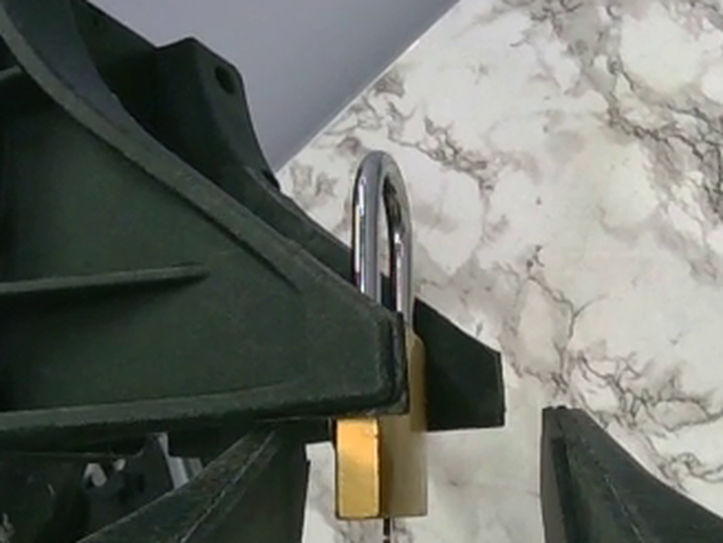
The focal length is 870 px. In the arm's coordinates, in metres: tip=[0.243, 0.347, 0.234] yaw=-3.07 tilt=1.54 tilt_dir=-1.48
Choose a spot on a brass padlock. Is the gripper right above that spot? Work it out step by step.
Brass padlock: pixel (382, 482)
Spot straight below the gripper: (426, 430)
Gap right in the image ≈ 0.002 m
Gap up in the image ≈ -0.017 m
Image right, in the arm's axes = (cos(yaw), sin(yaw)) = (cos(-3.07), sin(-3.07)) = (-0.997, -0.072)
Image up, in the arm's axes = (-sin(yaw), cos(yaw)) = (0.072, -0.997)
Move = gap right × image right + gap up × image up = 0.002 × (-0.997, -0.072) + (-0.017) × (0.072, -0.997) = (-0.003, 0.017) m
Target = tip + move = (0.243, 0.347) + (-0.003, 0.017) = (0.240, 0.364) m
Length of the move = √((-0.003)² + 0.017²) = 0.017 m
Lined up (within 0.02 m)? 0.017 < 0.02, so yes
